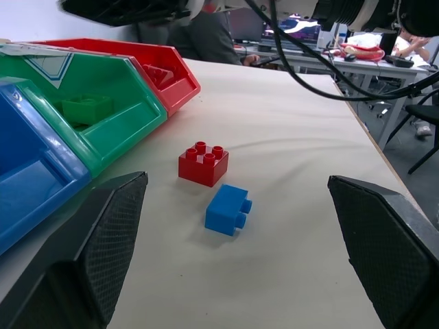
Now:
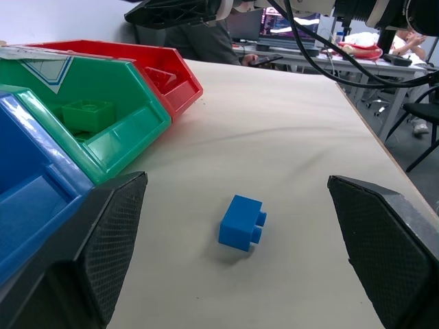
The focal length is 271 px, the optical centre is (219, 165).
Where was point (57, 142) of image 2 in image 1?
[54, 130]
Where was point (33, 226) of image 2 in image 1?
[31, 205]
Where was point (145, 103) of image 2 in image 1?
[142, 98]
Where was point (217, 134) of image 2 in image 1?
[212, 130]
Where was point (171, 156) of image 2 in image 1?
[165, 149]
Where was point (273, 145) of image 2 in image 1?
[266, 141]
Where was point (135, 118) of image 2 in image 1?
[131, 112]
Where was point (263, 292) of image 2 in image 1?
[244, 272]
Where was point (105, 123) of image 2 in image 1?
[103, 116]
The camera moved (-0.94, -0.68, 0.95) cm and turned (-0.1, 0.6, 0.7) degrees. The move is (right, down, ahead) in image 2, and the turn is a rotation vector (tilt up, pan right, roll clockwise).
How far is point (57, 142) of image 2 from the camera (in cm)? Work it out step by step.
In image 1: (54, 130)
Lens distortion: small
With the camera's turn undone = (54, 130) rotated by (0.1, -0.6, -0.7) degrees = (50, 131)
Disparity in y = 131 - 142 = -11 px
Pixels from centre = 131 - 165 = -34 px
Depth = (focal length * move down - pixels from centre * move ahead) / disparity = (271 * (-0.68) - (-34) * 0.95) / (-11) = (-184.28 - (-32.3)) / (-11) = -151.98 / (-11) = 13.8 cm
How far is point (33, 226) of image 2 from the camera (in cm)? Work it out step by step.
In image 1: (31, 205)
Lens distortion: small
With the camera's turn undone = (31, 205) rotated by (0.1, -0.6, -0.7) degrees = (27, 207)
Disparity in y = 207 - 226 = -19 px
Pixels from centre = 207 - 165 = 42 px
Depth = (focal length * move down - pixels from centre * move ahead) / disparity = (271 * (-0.68) - 42 * 0.95) / (-19) = (-184.28 - 39.9) / (-19) = -224.18 / (-19) = 11.8 cm
